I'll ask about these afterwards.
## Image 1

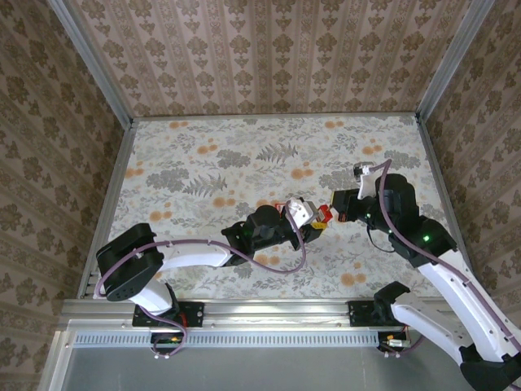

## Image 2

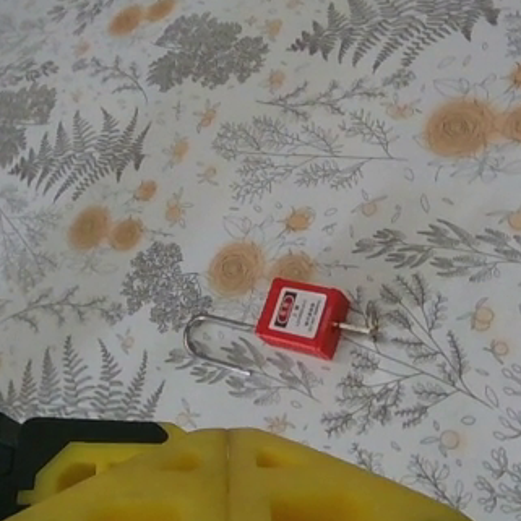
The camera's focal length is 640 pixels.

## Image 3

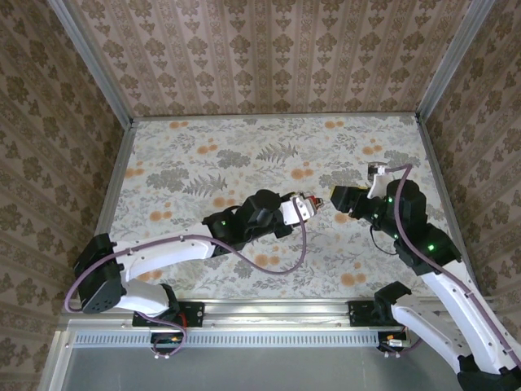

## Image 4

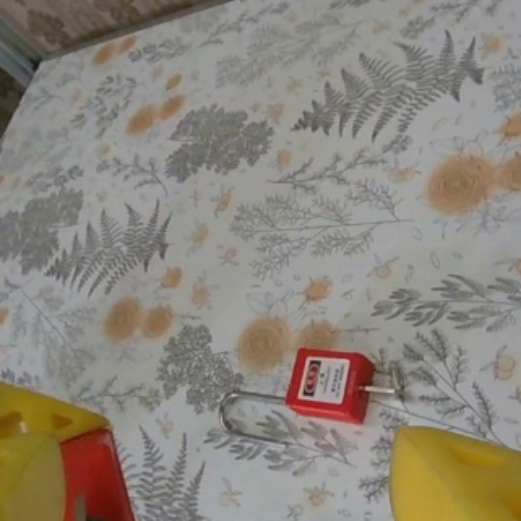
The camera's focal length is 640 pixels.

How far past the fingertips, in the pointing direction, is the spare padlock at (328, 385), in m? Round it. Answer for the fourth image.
0.23m
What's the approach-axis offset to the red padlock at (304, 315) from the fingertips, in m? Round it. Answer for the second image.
0.24m
